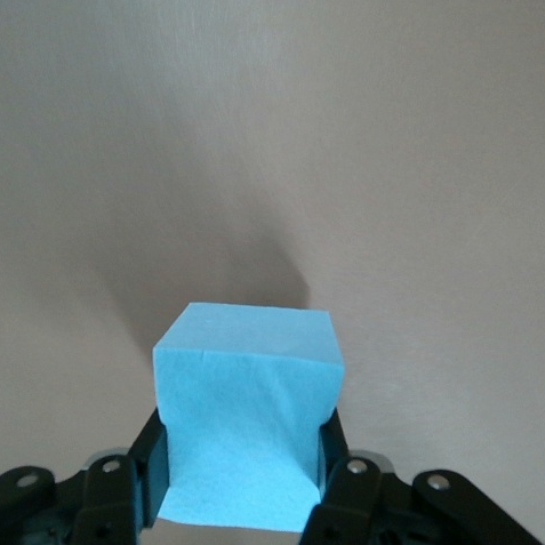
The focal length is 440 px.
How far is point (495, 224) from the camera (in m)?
0.208
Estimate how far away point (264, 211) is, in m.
0.203
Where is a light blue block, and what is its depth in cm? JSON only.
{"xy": [250, 375], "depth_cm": 12.9}
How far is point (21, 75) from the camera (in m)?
0.190
